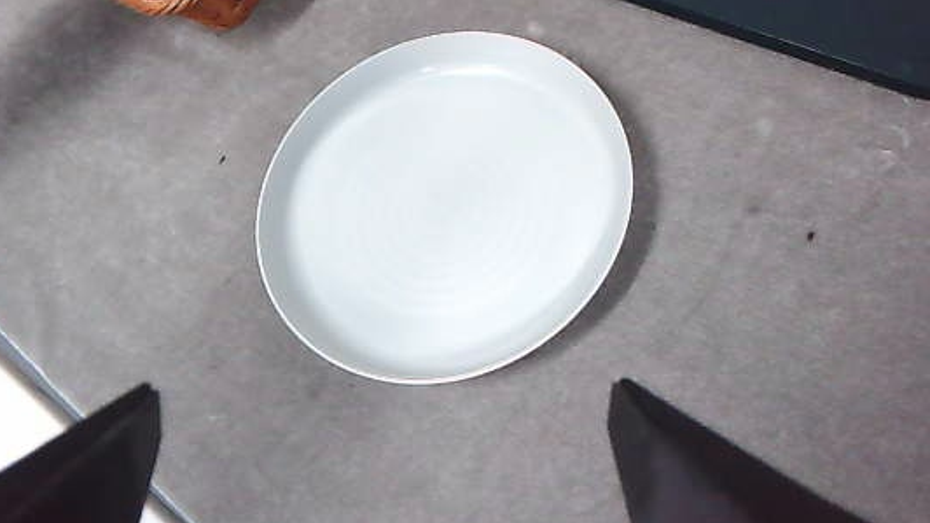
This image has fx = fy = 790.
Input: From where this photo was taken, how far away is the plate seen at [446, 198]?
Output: 15.4 inches.
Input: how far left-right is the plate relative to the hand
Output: 1.2 inches right.
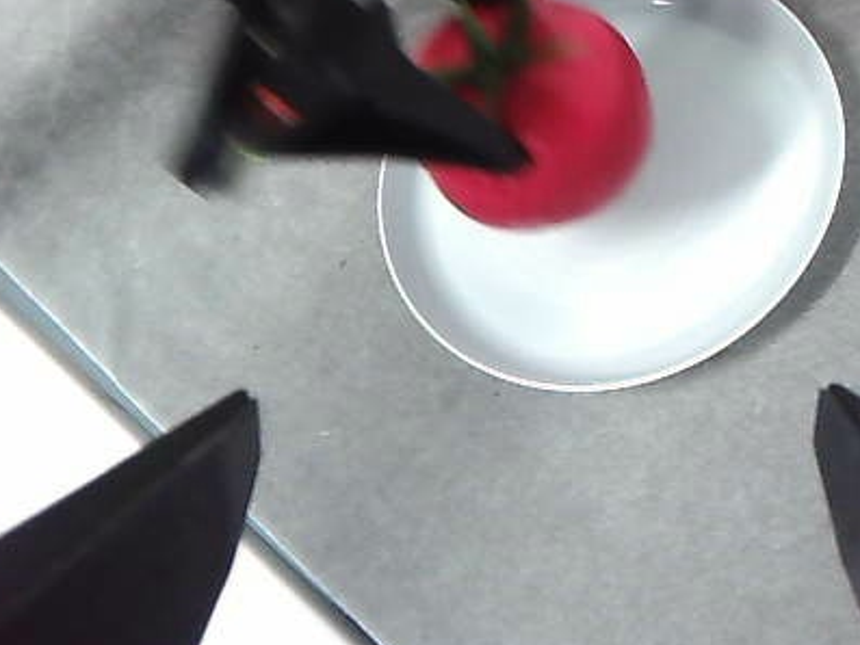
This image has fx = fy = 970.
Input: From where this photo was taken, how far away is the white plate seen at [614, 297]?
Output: 14.4 inches.
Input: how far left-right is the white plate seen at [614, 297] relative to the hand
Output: 1.1 inches right.
